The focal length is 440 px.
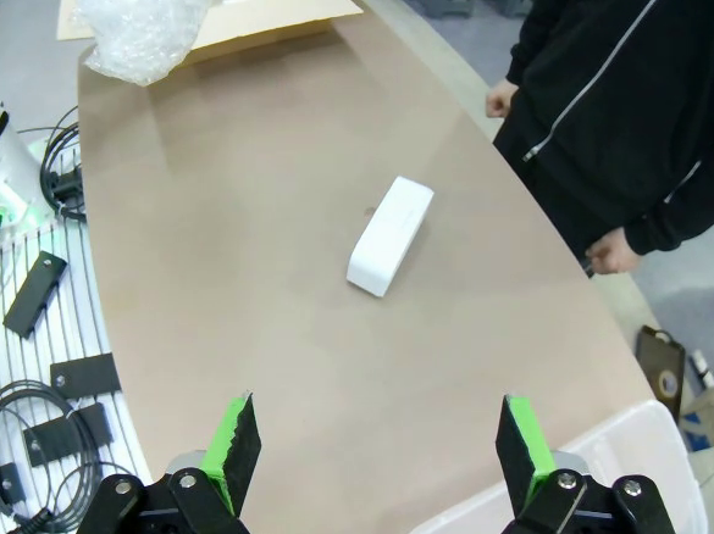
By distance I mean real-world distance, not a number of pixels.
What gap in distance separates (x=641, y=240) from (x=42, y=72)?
9.255 ft

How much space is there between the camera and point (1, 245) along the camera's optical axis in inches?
24.81

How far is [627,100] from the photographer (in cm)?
52.1

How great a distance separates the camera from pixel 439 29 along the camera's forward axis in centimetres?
227.5

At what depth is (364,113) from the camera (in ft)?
2.15

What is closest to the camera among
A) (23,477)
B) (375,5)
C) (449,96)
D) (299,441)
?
(299,441)

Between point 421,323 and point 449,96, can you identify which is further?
point 449,96

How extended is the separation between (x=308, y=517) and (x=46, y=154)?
0.77 m

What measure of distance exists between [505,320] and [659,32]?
444 millimetres

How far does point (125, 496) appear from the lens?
8.1 centimetres

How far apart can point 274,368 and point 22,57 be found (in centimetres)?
287.3

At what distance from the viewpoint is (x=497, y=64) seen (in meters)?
2.19

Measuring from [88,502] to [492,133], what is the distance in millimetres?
1984

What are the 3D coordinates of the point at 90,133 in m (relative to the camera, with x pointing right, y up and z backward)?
(-0.419, 0.215, -0.594)

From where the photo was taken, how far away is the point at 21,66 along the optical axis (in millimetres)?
1931

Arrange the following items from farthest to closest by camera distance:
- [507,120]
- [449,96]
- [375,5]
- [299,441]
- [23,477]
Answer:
[375,5]
[507,120]
[449,96]
[23,477]
[299,441]

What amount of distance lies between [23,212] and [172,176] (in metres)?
0.37

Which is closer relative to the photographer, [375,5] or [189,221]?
[189,221]

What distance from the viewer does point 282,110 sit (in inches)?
25.30

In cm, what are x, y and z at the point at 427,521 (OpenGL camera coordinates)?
(7.2, -25.7, -39.5)

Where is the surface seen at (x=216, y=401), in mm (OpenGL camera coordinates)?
(-149, -142, -440)

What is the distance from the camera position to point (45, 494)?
467mm

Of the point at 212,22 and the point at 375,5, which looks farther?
the point at 375,5
